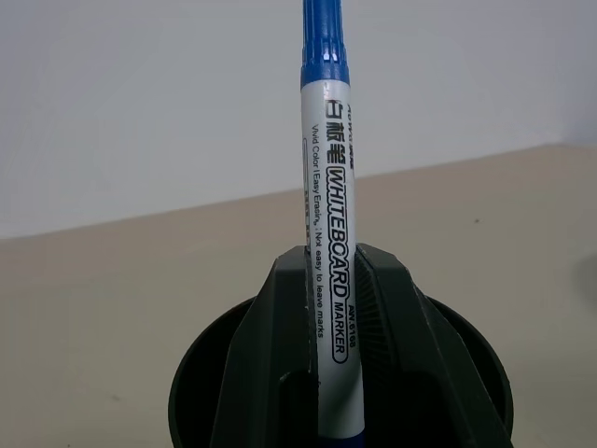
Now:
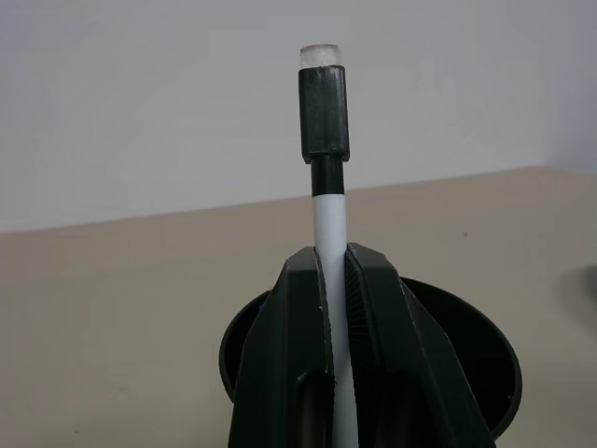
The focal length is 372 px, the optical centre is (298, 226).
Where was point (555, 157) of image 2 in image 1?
[571, 135]
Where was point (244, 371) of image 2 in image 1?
on the gripper
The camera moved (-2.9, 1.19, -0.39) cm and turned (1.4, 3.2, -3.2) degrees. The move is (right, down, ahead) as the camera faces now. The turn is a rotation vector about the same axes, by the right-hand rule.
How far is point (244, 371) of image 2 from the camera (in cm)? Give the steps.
In image 1: it moves with the camera, so can't triangulate
Depth by eye ≈ 5.9 cm
